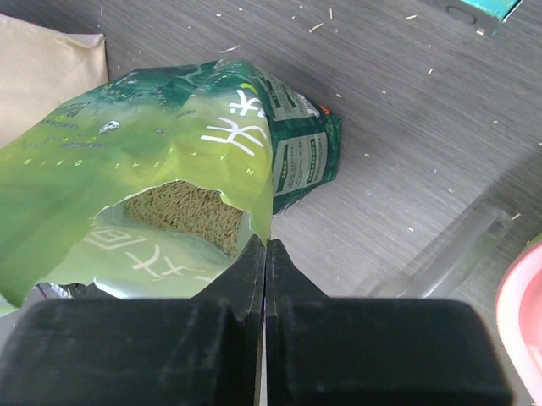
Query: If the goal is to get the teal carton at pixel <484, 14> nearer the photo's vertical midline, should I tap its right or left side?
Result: right
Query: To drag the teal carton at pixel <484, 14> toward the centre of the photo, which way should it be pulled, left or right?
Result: left
